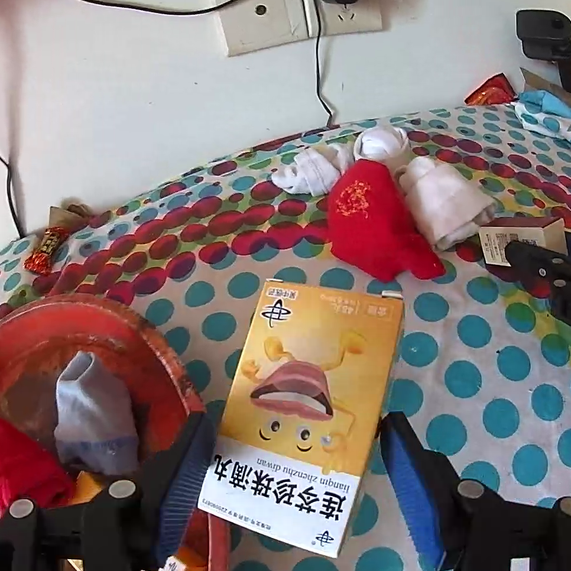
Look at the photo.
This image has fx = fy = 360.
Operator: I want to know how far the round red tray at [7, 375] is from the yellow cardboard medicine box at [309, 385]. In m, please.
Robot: 0.304 m
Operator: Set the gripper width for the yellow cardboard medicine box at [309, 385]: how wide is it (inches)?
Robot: 1.9 in
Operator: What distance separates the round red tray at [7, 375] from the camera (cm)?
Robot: 25.1 cm
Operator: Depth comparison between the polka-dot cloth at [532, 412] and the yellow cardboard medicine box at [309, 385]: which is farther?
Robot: the polka-dot cloth
